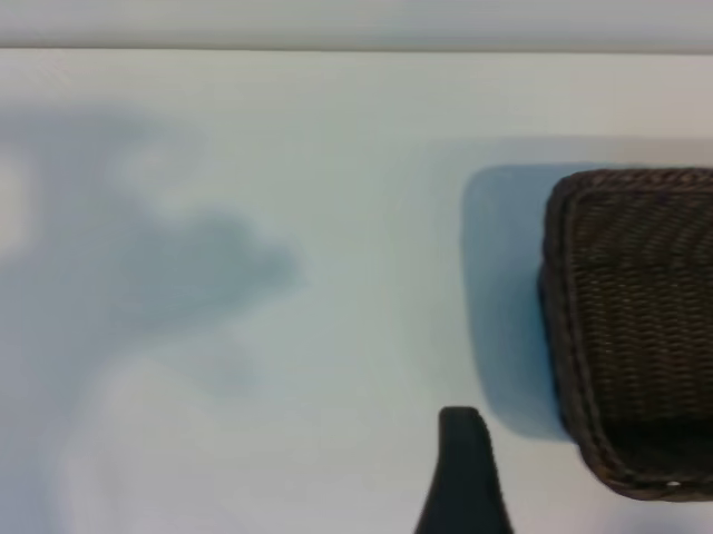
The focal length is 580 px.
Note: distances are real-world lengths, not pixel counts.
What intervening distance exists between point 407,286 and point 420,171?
10.4 cm

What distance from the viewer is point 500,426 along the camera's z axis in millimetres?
401

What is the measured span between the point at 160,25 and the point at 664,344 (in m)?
0.49

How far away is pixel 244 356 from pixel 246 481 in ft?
0.26

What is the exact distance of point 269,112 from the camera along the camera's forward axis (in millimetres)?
489

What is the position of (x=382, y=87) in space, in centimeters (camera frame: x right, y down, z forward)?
(1.7, -14.7, 51.5)

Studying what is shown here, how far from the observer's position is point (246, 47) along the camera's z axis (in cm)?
53.3

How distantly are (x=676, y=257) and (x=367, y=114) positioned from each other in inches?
11.05

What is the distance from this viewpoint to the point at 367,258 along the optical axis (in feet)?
1.45

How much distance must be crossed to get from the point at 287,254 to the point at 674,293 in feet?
1.01

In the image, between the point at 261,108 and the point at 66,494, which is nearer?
the point at 66,494

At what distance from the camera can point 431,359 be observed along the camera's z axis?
1.363 ft

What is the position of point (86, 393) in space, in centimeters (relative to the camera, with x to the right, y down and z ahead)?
(-18.0, 9.2, 37.7)

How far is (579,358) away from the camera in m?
0.37

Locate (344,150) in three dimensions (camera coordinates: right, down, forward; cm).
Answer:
(-1.6, -8.5, 48.1)

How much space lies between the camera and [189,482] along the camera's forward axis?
0.36 meters

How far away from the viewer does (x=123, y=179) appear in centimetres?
44.6

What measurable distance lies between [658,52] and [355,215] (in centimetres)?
37.4

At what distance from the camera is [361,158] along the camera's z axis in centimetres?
47.9

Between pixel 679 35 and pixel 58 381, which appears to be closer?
pixel 58 381
